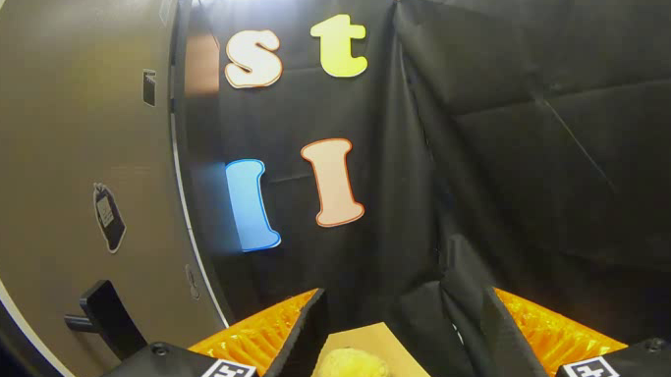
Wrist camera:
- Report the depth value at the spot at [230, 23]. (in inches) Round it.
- 32 in
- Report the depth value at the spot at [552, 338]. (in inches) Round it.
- 3 in
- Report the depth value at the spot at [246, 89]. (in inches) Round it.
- 34 in
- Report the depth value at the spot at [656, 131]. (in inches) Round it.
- 10 in
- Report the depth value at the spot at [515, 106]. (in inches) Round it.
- 21 in
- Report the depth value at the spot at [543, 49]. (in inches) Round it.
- 17 in
